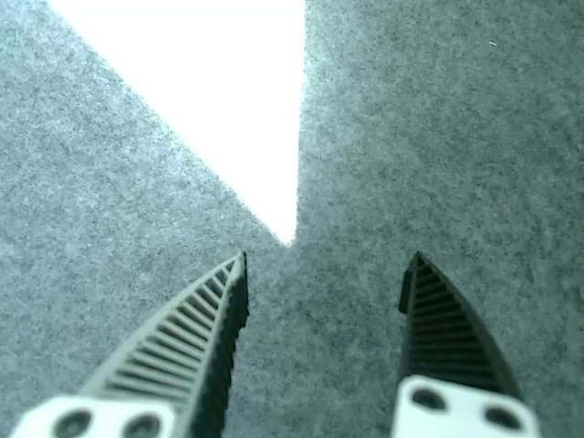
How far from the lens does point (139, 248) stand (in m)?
0.219

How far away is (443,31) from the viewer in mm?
284

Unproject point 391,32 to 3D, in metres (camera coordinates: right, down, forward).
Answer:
(0.068, -0.127, 0.278)

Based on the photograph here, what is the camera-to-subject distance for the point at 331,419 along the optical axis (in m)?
0.217

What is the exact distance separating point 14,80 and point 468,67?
0.920 ft

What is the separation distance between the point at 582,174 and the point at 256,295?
233 mm

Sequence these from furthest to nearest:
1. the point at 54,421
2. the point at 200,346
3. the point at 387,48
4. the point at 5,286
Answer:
1. the point at 387,48
2. the point at 5,286
3. the point at 200,346
4. the point at 54,421

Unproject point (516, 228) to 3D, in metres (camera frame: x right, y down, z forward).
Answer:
(0.141, 0.005, 0.260)

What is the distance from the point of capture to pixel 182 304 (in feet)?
0.348

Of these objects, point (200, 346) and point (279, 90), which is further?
point (279, 90)

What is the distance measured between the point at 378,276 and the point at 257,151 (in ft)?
0.335

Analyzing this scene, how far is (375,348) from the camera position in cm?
22.9

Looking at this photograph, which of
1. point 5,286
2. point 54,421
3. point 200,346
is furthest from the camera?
point 5,286

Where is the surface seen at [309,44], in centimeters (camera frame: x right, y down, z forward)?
(1.2, -11.3, 26.5)

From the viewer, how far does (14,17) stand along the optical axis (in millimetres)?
235

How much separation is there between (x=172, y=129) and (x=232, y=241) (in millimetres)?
74

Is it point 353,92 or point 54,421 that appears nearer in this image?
point 54,421

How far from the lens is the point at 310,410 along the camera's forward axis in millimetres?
217

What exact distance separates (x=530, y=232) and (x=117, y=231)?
9.75 inches

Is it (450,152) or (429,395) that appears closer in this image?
(429,395)

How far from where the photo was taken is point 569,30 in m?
0.304

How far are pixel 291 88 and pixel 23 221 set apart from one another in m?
0.167

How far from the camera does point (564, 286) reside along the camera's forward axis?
0.844 feet
